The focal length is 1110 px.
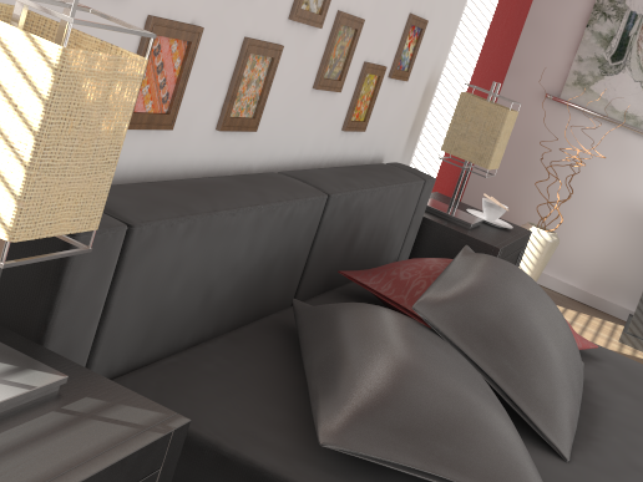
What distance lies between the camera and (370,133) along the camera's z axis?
3.35m

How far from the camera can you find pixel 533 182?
560cm

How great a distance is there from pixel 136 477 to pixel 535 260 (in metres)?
4.02

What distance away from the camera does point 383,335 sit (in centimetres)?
198

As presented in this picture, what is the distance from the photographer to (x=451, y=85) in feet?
16.0

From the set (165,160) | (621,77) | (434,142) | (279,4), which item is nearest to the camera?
(165,160)

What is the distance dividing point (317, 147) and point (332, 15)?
398mm

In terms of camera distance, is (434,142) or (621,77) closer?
(434,142)

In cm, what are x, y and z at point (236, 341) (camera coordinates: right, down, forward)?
(-16, 20, 214)

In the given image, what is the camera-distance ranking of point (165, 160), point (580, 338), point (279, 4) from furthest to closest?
point (580, 338), point (279, 4), point (165, 160)

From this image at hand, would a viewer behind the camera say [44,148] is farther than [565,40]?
No

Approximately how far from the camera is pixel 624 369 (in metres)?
3.07

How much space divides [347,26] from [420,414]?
132 cm

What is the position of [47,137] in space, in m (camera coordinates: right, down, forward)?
(-0.28, -0.11, 1.15)

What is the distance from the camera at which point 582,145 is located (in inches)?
216

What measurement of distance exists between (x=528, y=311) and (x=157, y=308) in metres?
0.86

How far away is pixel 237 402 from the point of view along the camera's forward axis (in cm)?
185

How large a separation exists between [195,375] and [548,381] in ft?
2.48

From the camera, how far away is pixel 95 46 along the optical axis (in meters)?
1.31

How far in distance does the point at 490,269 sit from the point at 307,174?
0.50 m

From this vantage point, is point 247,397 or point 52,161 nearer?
point 52,161

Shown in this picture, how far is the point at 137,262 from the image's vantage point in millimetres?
1732

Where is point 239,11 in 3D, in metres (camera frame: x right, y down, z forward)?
(-0.16, -0.45, 2.19)
